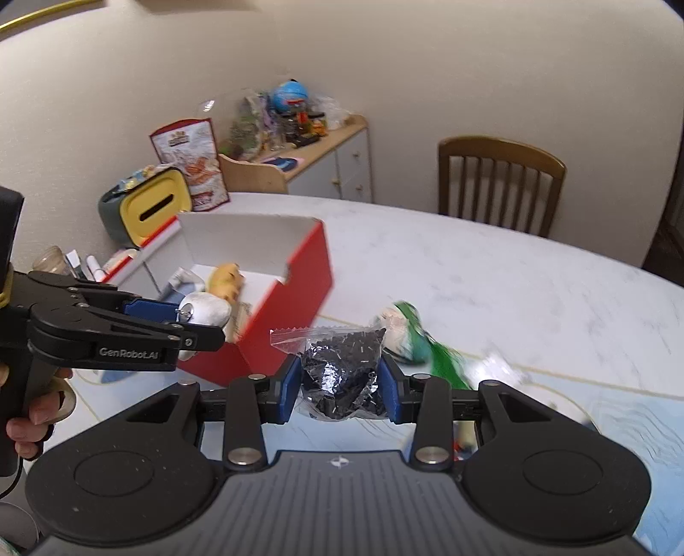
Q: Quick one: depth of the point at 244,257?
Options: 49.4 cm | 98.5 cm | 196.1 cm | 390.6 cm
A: 49.4 cm
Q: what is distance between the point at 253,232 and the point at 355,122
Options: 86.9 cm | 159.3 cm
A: 86.9 cm
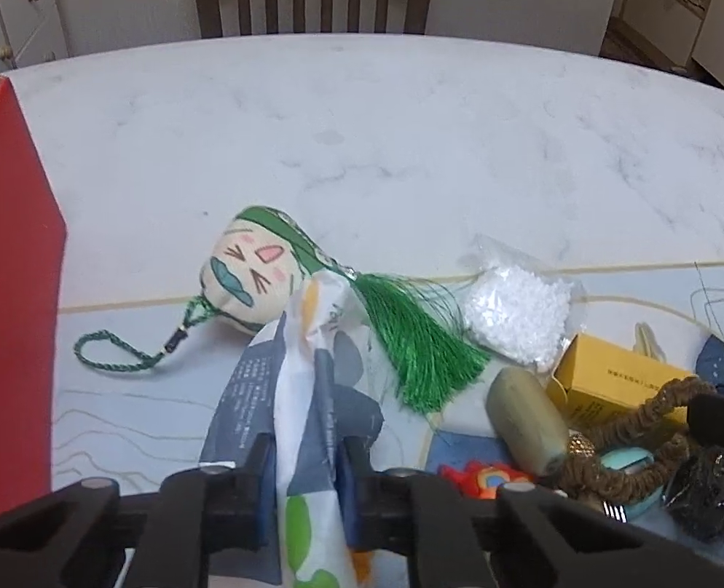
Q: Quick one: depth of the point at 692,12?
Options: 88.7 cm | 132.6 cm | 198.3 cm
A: 198.3 cm
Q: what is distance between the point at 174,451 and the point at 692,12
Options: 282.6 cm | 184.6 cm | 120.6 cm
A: 282.6 cm
